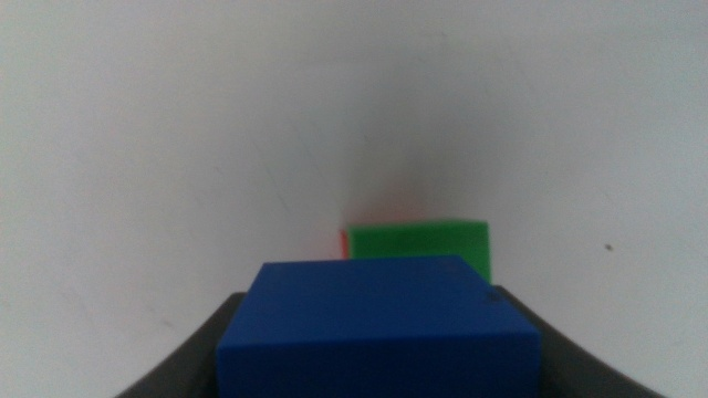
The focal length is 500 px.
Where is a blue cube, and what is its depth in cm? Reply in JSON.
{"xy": [387, 327], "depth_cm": 11.0}
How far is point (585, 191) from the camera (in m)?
0.286
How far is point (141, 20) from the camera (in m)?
0.268
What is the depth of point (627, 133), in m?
0.289
